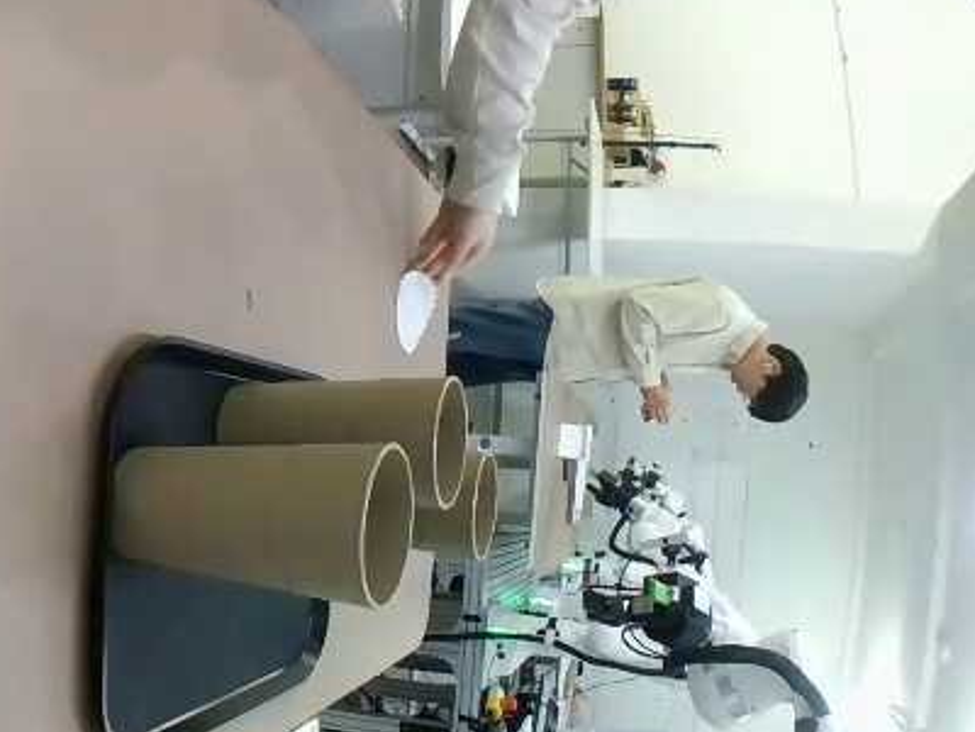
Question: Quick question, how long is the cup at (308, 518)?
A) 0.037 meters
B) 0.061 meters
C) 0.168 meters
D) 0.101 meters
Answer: C) 0.168 meters

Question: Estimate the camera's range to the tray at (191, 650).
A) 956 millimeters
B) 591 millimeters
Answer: B) 591 millimeters

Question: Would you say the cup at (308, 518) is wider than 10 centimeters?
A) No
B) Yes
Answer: A) No

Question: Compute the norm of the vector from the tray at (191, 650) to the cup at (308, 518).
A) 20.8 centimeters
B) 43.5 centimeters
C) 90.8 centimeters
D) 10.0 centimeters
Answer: A) 20.8 centimeters

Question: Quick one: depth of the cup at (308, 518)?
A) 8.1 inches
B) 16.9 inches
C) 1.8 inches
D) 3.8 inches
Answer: B) 16.9 inches

